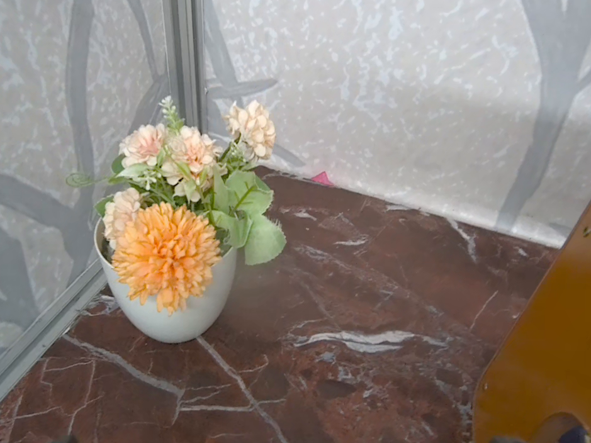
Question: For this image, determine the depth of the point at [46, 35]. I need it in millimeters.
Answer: 323

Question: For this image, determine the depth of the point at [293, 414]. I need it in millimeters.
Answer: 292

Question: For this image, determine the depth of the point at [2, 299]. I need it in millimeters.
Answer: 342

